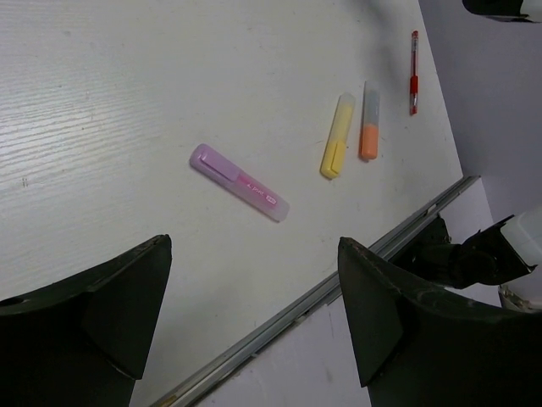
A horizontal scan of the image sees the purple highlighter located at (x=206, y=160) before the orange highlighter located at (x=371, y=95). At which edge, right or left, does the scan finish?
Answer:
right
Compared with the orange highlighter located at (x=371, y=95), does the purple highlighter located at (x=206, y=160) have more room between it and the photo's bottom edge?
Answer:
no
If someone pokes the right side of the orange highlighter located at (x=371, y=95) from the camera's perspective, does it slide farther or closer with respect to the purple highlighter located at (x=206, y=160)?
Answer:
closer
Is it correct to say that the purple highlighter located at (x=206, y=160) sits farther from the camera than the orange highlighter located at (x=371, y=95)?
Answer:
no
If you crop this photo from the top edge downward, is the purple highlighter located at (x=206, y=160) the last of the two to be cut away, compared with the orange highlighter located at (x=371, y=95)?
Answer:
yes
